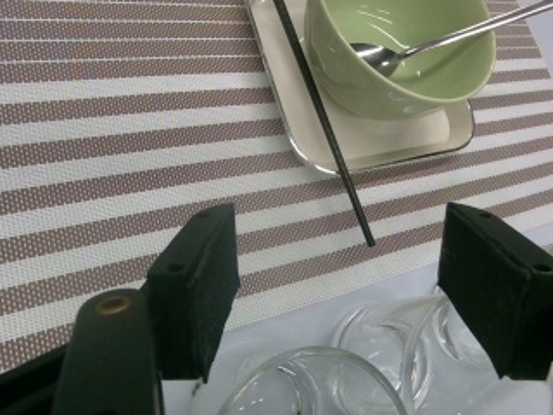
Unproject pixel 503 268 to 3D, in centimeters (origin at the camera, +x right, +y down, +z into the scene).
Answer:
(4.7, 1.3, 7.5)

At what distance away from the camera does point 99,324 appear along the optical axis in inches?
2.53

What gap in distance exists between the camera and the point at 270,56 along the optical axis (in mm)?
249

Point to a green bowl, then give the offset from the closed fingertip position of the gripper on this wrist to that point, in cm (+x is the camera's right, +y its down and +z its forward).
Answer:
[403, 59], offset (6.7, -10.6, 13.0)

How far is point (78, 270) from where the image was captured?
7.32 inches

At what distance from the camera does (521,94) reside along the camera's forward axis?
32.3cm

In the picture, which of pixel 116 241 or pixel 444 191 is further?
pixel 444 191

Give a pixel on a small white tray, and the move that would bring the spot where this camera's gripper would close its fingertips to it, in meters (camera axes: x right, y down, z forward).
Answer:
(386,146), offset (0.059, -0.050, 0.145)

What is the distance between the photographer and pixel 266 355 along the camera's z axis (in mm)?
201

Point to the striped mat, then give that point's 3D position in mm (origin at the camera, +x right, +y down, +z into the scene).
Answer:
(111, 130), at (-88, -41, 208)

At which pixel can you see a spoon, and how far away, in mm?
[457,38], 233 mm

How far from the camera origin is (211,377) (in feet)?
0.624

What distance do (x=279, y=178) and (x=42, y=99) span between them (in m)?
0.132

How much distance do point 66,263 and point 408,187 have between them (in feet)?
0.690

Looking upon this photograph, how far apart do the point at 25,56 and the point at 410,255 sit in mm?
250

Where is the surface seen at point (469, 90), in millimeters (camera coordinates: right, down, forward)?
(112, -68, 210)

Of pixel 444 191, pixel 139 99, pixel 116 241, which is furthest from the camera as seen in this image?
pixel 444 191

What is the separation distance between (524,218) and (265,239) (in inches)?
8.47

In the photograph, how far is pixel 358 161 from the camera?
0.801ft

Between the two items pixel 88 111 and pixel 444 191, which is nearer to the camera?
pixel 88 111

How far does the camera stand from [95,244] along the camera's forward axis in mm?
191
